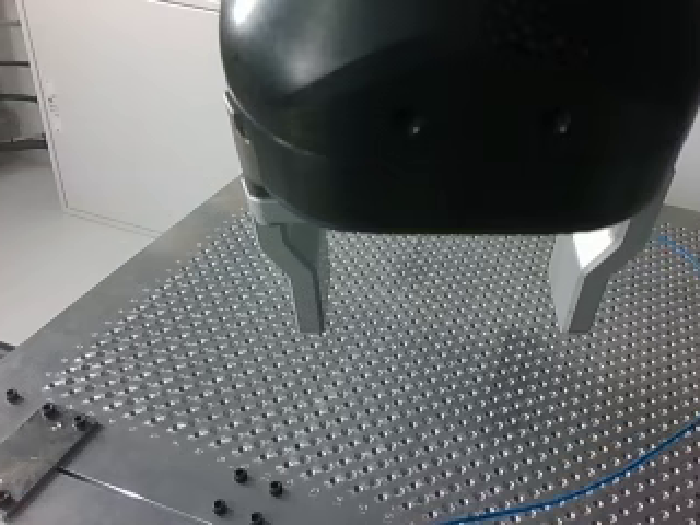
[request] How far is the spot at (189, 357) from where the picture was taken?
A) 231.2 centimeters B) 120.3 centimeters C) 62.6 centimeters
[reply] C
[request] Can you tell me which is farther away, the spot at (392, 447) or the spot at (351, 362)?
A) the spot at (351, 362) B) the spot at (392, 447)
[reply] A
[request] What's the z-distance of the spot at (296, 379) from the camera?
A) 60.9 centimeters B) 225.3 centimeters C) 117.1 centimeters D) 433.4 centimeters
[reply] A
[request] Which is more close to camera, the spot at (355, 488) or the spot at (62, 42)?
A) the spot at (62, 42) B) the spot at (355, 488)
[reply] B
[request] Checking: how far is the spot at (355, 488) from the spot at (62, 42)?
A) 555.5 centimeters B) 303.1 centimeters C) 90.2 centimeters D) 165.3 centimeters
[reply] D
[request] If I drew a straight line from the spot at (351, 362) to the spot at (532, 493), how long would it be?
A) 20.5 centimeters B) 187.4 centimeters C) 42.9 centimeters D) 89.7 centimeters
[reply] A
